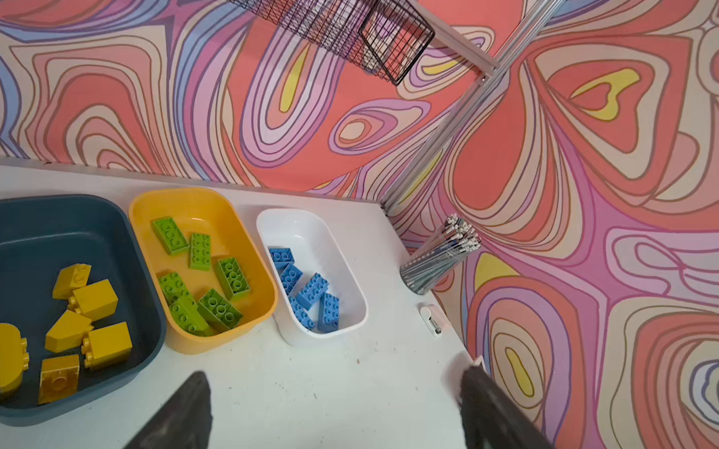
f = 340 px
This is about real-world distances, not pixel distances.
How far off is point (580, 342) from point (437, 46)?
Approximately 630mm.
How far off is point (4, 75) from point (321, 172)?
Approximately 589mm.
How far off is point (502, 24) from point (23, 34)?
Approximately 863mm.
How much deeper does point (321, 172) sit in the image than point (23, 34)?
About 458mm further away.
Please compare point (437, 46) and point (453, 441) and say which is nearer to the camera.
Point (453, 441) is in front.
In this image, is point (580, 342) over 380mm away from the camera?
Yes
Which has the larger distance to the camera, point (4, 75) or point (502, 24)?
Point (502, 24) sits farther back.
